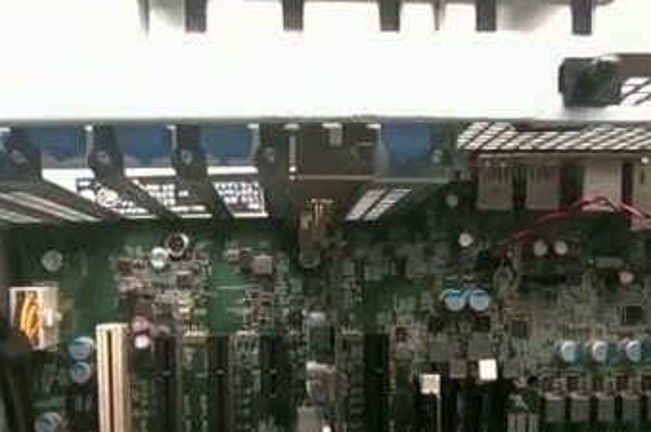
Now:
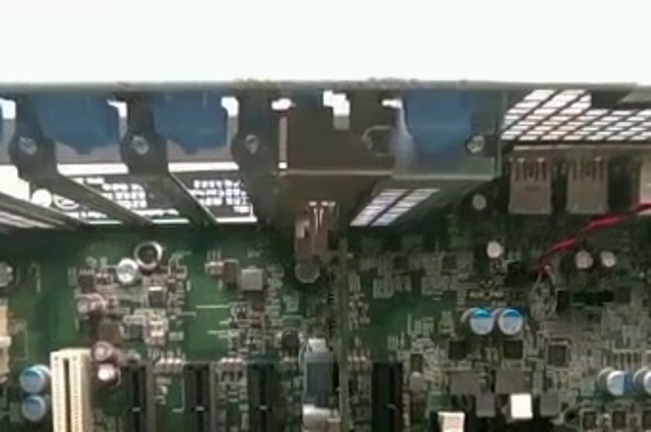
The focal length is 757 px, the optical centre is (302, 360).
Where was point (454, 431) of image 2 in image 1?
[432, 390]
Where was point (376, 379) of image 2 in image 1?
[366, 348]
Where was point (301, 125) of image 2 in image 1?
[306, 141]
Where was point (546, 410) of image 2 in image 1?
[509, 373]
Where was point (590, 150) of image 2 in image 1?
[542, 157]
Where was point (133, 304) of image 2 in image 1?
[163, 286]
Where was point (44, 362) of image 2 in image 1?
[90, 333]
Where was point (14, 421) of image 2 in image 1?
[62, 384]
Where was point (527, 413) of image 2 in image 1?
[493, 376]
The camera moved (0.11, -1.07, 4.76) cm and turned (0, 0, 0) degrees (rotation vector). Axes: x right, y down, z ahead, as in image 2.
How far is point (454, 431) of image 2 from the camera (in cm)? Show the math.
Same point in image 1: (432, 390)
Lens distortion: small
Corrected for the turn = (432, 390) rotated by (0, 0, 0) degrees = (432, 390)
Shift in y = 390 − 431 = -41 px
Pixels from centre = 390 − 360 = 30 px
Depth = (focal length × move down − pixels from centre × move ahead) / shift = (757 × (-1.07) − 30 × 4.76) / (-41) = (-809.99 − 142.8) / (-41) = -952.79 / (-41) = 23.2 cm
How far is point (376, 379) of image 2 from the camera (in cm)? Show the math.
Same point in image 1: (366, 348)
Lens distortion: small
Corrected for the turn = (366, 348) rotated by (0, 0, 0) degrees = (366, 348)
Shift in y = 348 − 379 = -31 px
Pixels from centre = 348 − 360 = -12 px
Depth = (focal length × move down − pixels from centre × move ahead) / shift = (757 × (-1.07) − (-12) × 4.76) / (-31) = (-809.99 − (-57.12)) / (-31) = -752.87 / (-31) = 24.3 cm
